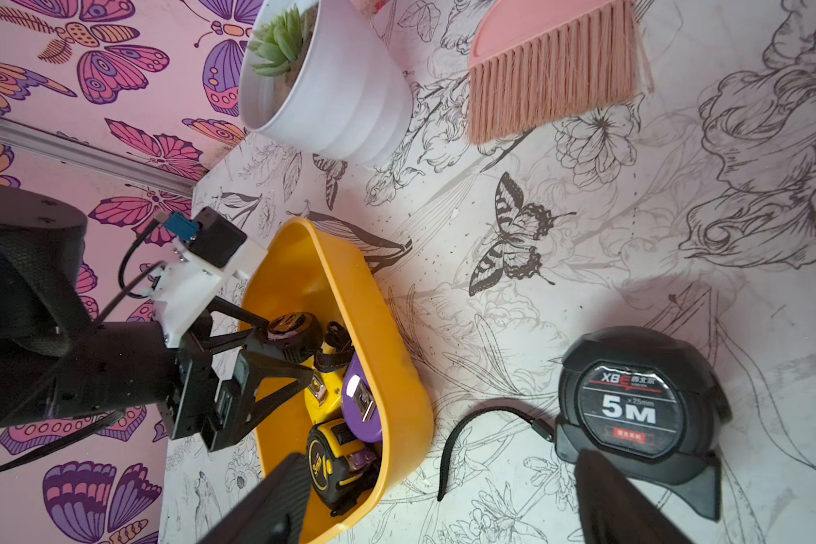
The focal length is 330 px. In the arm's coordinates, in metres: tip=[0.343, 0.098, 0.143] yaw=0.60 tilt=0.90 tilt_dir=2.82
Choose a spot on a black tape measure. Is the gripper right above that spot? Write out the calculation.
Black tape measure: at (645, 409)
Going straight down, the gripper lands at: (554, 424)
Offset right in the picture: about 0.042 m
Offset up in the picture: about 0.011 m
Picture right, in the arm's axes = (cos(yaw), sin(yaw)) = (cos(0.60), sin(0.60)) = (0.825, 0.565)
Picture up, in the arm's axes = (-sin(yaw), cos(yaw)) = (-0.565, 0.825)
Move = offset right * picture right + offset up * picture up = 0.042 * (0.825, 0.565) + 0.011 * (-0.565, 0.825) = (0.028, 0.033) m
Target = tip + move = (0.343, 0.098) + (0.028, 0.033) = (0.371, 0.131) m
Distance to move = sqrt(0.028^2 + 0.033^2) = 0.043 m
Lined up (within 0.02 m)? 0.043 >= 0.02, so no
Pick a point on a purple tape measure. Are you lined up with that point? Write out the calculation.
Purple tape measure: at (360, 411)
Going straight down, the gripper lands at: (554, 424)
Offset right in the picture: about -0.160 m
Offset up in the picture: about -0.008 m (as if seen from straight overhead; perspective puts the point's pixel above the landing spot)
Picture right, in the arm's axes = (cos(yaw), sin(yaw)) = (cos(0.60), sin(0.60)) = (0.825, 0.565)
Picture up, in the arm's axes = (-sin(yaw), cos(yaw)) = (-0.565, 0.825)
Move = offset right * picture right + offset up * picture up = -0.160 * (0.825, 0.565) + (-0.008) * (-0.565, 0.825) = (-0.127, -0.097) m
Target = tip + move = (0.343, 0.098) + (-0.127, -0.097) = (0.216, 0.001) m
Distance to move = sqrt((-0.127)^2 + (-0.097)^2) = 0.160 m
Lined up (within 0.02 m)? 0.160 >= 0.02, so no
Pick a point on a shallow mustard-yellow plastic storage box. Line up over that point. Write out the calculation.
Shallow mustard-yellow plastic storage box: at (312, 275)
Going straight down, the gripper lands at: (554, 424)
Offset right in the picture: about -0.278 m
Offset up in the picture: about 0.118 m
Picture right, in the arm's axes = (cos(yaw), sin(yaw)) = (cos(0.60), sin(0.60)) = (0.825, 0.565)
Picture up, in the arm's axes = (-sin(yaw), cos(yaw)) = (-0.565, 0.825)
Move = offset right * picture right + offset up * picture up = -0.278 * (0.825, 0.565) + 0.118 * (-0.565, 0.825) = (-0.296, -0.060) m
Target = tip + move = (0.343, 0.098) + (-0.296, -0.060) = (0.047, 0.038) m
Distance to move = sqrt((-0.296)^2 + (-0.060)^2) = 0.302 m
Lined up already (within 0.02 m)? 0.302 >= 0.02, so no
